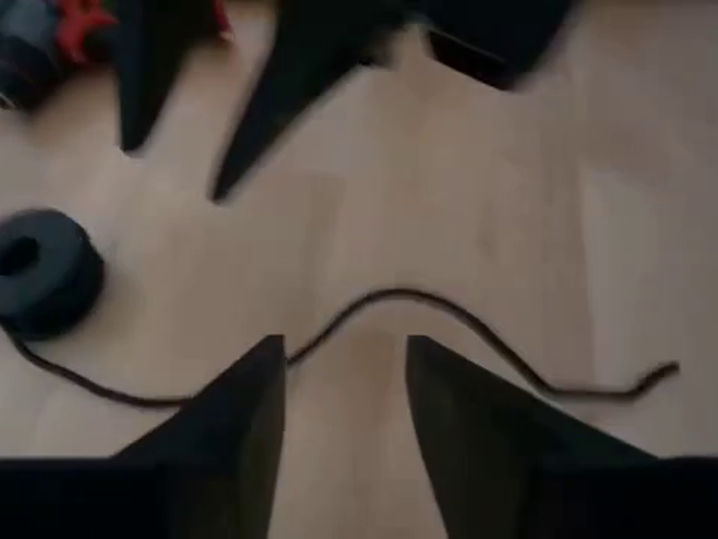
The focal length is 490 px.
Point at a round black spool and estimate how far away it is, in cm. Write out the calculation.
Pixel: (32, 268)
Edges: (0, 322), (71, 218)
Size in pixels = √((71 - 0)² + (322 - 218)²) = 126 px
Real size ≈ 6.5 cm
Depth = focal length × real size / size in pixels = 490 × 6.5 / 126 = 25.3 cm
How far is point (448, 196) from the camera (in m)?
0.28
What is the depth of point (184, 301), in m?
0.27
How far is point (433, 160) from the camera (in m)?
0.29
